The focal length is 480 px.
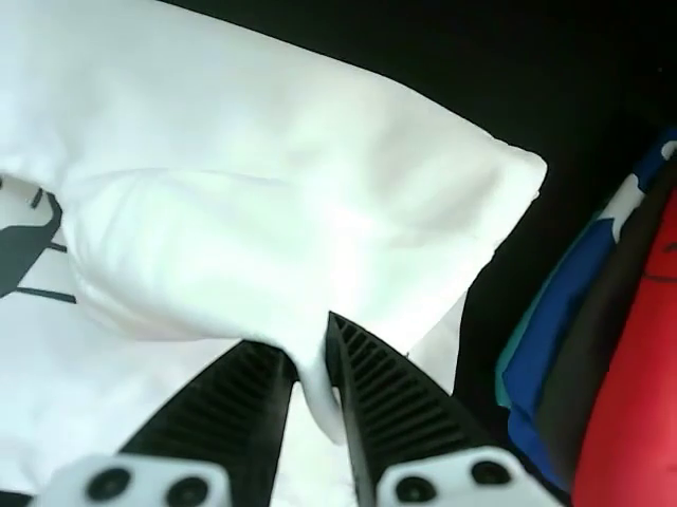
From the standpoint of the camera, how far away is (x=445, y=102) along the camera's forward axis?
0.20m

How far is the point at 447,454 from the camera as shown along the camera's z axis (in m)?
0.08

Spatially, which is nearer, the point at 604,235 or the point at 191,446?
the point at 191,446

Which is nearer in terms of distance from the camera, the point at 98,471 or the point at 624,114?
the point at 98,471

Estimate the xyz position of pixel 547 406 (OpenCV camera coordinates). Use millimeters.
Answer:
(72, 56, 175)

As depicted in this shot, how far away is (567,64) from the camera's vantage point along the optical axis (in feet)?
0.65

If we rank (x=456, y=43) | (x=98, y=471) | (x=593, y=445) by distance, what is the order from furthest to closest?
(x=456, y=43)
(x=593, y=445)
(x=98, y=471)

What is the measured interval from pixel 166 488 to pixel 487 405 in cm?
18.1

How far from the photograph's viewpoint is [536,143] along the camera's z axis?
0.20 meters

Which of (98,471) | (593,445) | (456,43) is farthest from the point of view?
(456,43)

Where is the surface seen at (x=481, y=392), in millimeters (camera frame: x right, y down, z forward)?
(61, 64, 222)

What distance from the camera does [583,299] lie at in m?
0.18

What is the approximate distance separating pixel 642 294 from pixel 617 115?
0.09m

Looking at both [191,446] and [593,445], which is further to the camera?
[593,445]

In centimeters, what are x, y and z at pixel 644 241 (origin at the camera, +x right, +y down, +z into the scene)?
(10.7, -0.5, 17.3)

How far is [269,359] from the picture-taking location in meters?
0.11

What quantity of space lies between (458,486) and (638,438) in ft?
0.30

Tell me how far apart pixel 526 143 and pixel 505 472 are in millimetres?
158

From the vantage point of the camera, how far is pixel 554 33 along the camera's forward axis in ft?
0.64

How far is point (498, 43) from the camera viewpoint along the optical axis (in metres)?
0.19

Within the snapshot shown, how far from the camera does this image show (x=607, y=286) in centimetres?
17.6

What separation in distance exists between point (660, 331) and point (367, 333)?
0.10m

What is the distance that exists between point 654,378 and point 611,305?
0.118 ft
